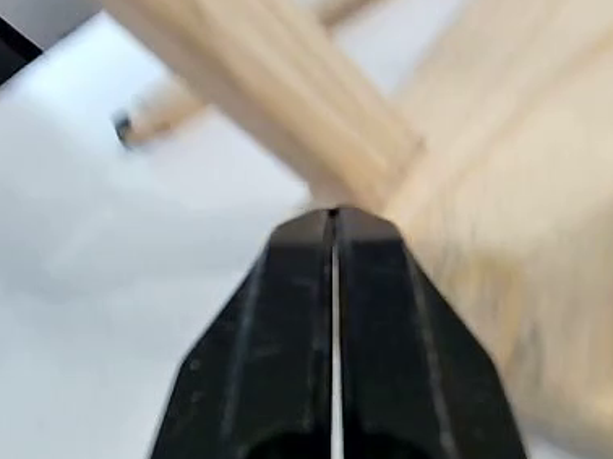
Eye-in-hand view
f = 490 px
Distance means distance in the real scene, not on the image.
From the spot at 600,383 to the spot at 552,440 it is 1.7 centimeters.
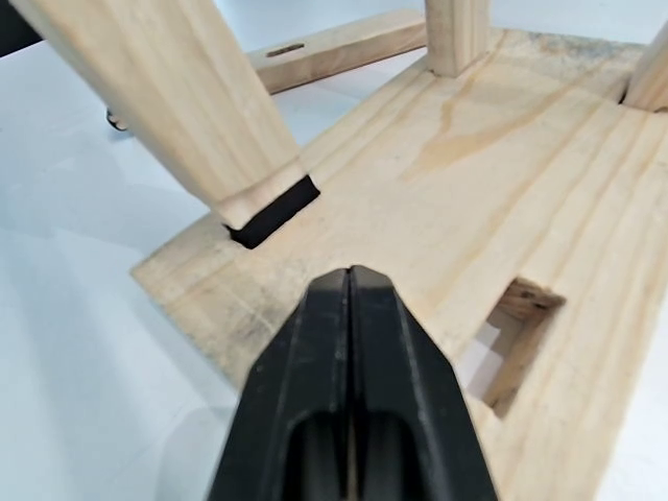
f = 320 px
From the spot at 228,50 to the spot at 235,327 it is 8.2 centimeters.
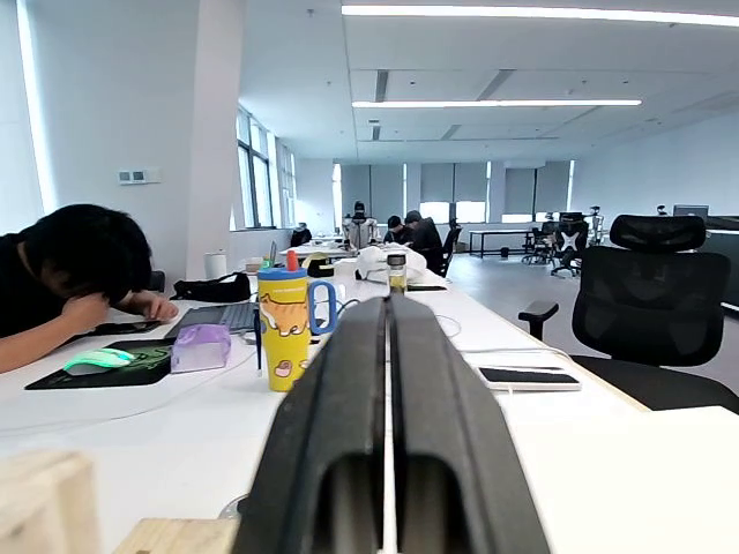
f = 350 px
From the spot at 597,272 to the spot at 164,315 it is 156.6 centimeters.
